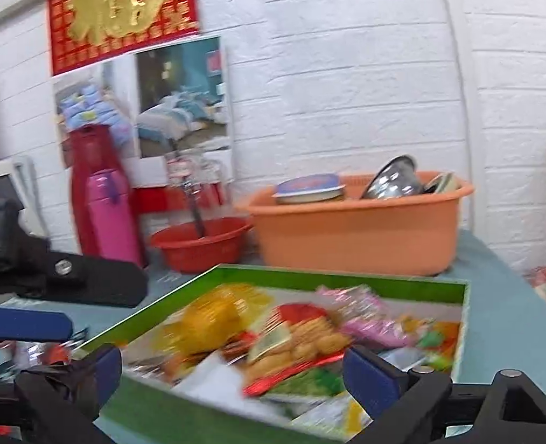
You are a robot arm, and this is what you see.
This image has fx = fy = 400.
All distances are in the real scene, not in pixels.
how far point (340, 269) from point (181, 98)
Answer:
Roughly 44.6 centimeters
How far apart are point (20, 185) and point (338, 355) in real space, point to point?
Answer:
Roughly 86.8 centimeters
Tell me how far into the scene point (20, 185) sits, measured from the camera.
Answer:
Roughly 81.8 centimeters
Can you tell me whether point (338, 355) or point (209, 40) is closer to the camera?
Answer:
Point (338, 355)
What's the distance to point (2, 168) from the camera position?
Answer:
Roughly 77.8 centimeters
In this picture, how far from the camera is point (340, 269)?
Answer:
Roughly 51.7 centimeters
